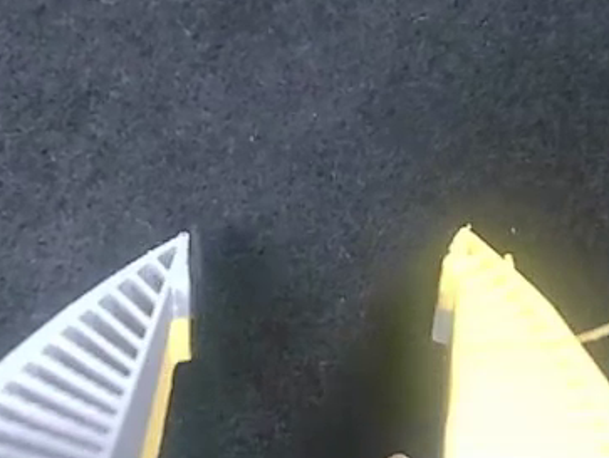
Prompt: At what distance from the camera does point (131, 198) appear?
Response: 13.9 centimetres

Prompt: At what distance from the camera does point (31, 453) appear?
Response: 8.6 centimetres

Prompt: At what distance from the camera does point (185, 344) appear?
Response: 12.0 centimetres

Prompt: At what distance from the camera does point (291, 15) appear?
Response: 14.0 centimetres

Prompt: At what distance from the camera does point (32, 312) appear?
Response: 13.9 centimetres

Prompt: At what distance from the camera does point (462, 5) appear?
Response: 14.7 centimetres

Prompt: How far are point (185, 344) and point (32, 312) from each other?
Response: 3.6 centimetres

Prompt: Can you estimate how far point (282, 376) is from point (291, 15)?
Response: 7.0 centimetres

